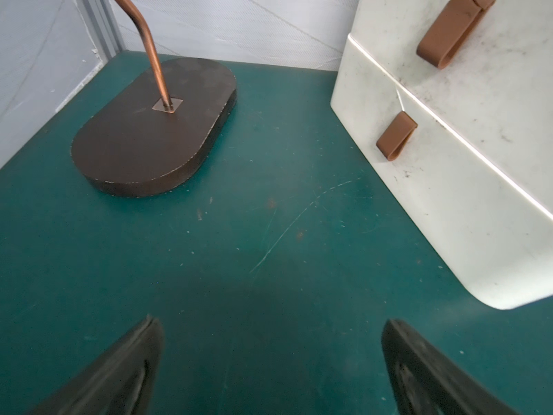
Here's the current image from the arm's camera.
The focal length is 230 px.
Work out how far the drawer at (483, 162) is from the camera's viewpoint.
Its depth is about 14.4 cm.
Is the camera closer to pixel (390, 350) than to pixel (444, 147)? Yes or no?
yes
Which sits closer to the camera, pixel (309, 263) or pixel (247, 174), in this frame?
Pixel (309, 263) is nearer the lens.
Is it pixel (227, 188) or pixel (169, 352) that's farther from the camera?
Looks like pixel (227, 188).
